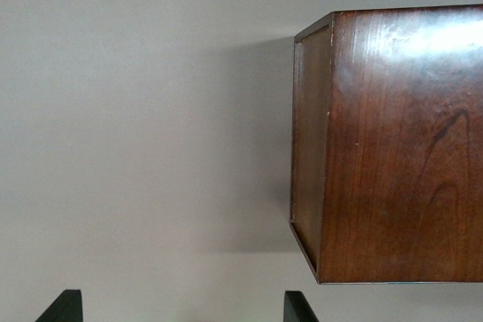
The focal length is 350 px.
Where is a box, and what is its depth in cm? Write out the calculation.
Pixel: (397, 140)
Opposite edges: (387, 10), (387, 281)
Apparent size = 281 - 10 = 271 px
Physical size ≈ 34.0 cm
Depth = focal length × physical size / apparent size = 350 × 34.0 / 271 = 43.9 cm
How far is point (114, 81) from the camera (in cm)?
62.4
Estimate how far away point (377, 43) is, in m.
0.39
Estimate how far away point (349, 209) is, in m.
0.44
